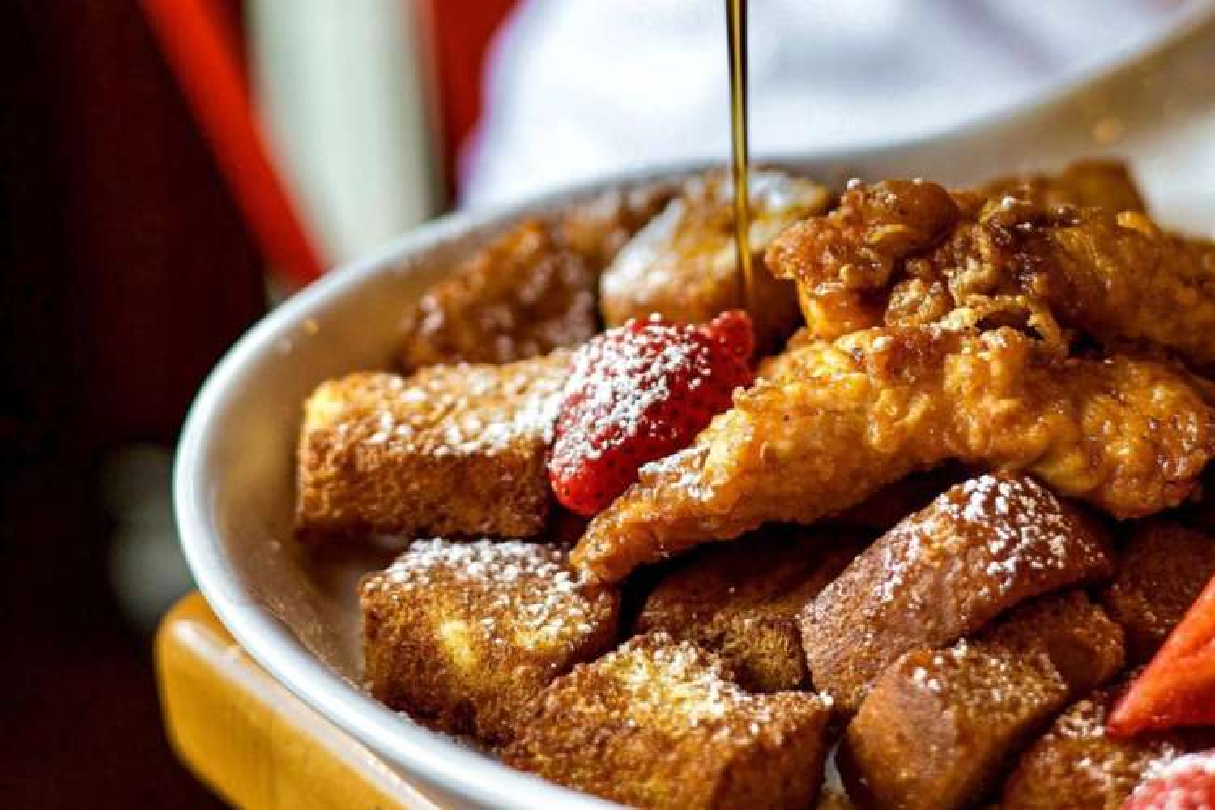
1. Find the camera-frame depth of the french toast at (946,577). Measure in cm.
That's 34.2 cm.
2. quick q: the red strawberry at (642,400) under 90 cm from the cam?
Yep.
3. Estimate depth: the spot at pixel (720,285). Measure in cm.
Roughly 43.3 cm.
